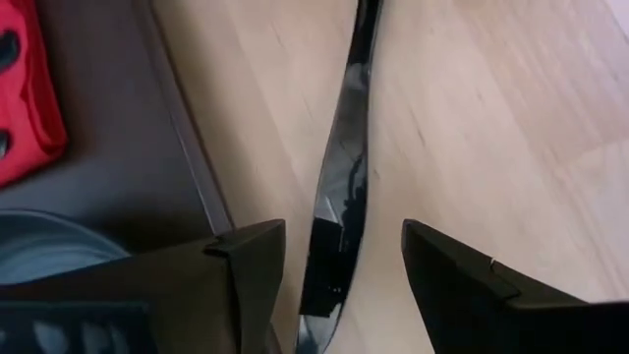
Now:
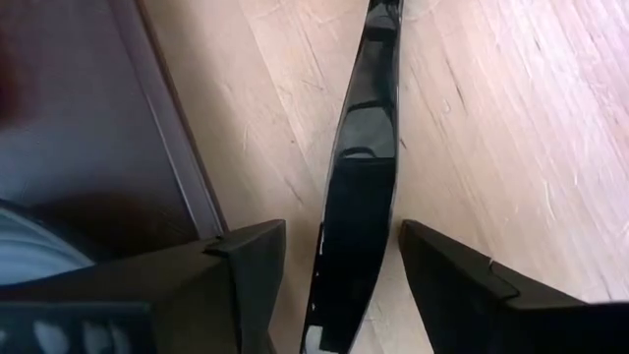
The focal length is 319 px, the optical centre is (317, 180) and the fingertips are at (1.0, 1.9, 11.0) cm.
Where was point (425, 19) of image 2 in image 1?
[391, 78]
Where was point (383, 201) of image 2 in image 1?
[358, 218]
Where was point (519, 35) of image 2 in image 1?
[464, 90]
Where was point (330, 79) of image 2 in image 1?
[319, 125]
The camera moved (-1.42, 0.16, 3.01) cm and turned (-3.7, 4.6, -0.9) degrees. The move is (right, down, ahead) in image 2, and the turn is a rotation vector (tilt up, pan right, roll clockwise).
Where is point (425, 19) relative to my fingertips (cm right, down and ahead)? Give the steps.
In image 1: (391, 78)
Lens distortion: small
Without the rotation = (391, 78) rotated by (3.7, -4.6, 0.9) degrees = (368, 58)
Disparity in x = 368 − 425 = -57 px
Pixels from centre = 368 − 317 = 51 px
Depth = (focal length × move right − pixels from centre × move ahead) ÷ disparity = (319 × (-1.42) − 51 × 3.01) ÷ (-57) = (-452.98 − 153.51) ÷ (-57) = -606.49 ÷ (-57) = 10.6 cm
Right of the camera = (x − centre x) × depth ÷ focal length = (425 − 317) × 10.6 ÷ 319 = 3.6 cm
Down from the camera = (y − centre y) × depth ÷ focal length = (19 − 180) × 10.6 ÷ 319 = -5.3 cm
Offset = (right, down, depth) − fingertips = (3.6, -5.3, 10.6) − (1.0, 1.9, 11.0) = (2.6, -7.2, -0.4) cm
Would the fingertips close on that exact spot? no
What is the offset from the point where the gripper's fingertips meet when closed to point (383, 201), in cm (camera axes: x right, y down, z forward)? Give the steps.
In image 1: (358, 218)
Lens distortion: small
Without the rotation = (358, 218) rotated by (3.7, -4.6, 0.9) degrees = (332, 197)
Disparity in x = 332 − 383 = -51 px
Pixels from centre = 332 − 317 = 15 px
Depth = (focal length × move right − pixels from centre × move ahead) ÷ disparity = (319 × (-1.42) − 15 × 3.01) ÷ (-51) = (-452.98 − 45.15) ÷ (-51) = -498.13 ÷ (-51) = 9.8 cm
Right of the camera = (x − centre x) × depth ÷ focal length = (383 − 317) × 9.8 ÷ 319 = 2.0 cm
Down from the camera = (y − centre y) × depth ÷ focal length = (201 − 180) × 9.8 ÷ 319 = 0.6 cm
Offset = (right, down, depth) − fingertips = (2.0, 0.6, 9.8) − (1.0, 1.9, 11.0) = (1.0, -1.3, -1.2) cm
Would the fingertips close on that exact spot? maybe
